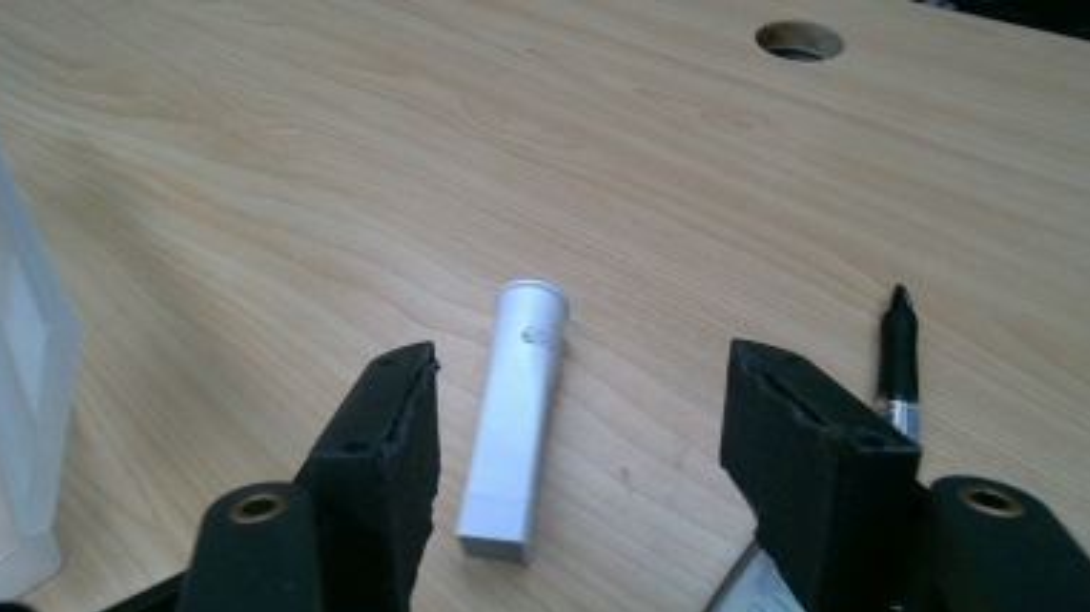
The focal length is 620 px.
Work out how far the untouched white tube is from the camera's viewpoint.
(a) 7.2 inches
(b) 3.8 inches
(a) 7.2 inches
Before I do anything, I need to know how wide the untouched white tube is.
0.8 inches.
